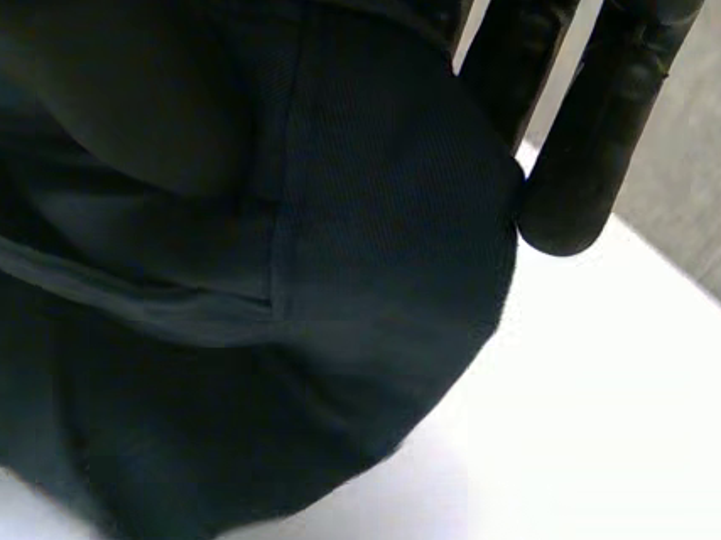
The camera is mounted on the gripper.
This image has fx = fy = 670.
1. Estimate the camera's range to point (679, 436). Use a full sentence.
Looking through the camera, point (679, 436) is about 18 inches away.
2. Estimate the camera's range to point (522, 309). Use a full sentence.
Looking through the camera, point (522, 309) is about 20 inches away.
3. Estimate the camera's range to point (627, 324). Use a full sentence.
Looking through the camera, point (627, 324) is about 21 inches away.
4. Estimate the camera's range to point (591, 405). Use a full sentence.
Looking through the camera, point (591, 405) is about 18 inches away.
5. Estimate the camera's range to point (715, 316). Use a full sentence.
Looking through the camera, point (715, 316) is about 24 inches away.
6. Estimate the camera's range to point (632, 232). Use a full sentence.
Looking through the camera, point (632, 232) is about 27 inches away.
